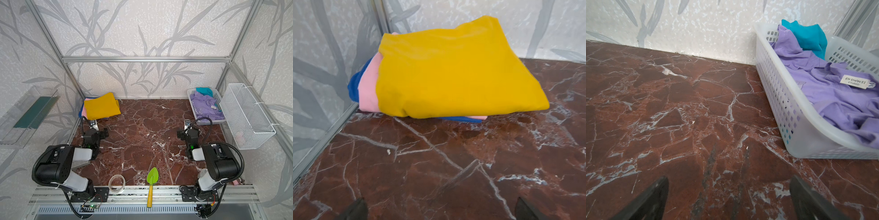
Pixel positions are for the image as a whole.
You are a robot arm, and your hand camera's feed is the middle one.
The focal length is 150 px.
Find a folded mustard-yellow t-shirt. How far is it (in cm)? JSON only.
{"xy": [454, 73], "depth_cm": 21.3}
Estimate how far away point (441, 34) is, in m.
0.29
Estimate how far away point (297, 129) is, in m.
0.26
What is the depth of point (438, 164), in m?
0.20
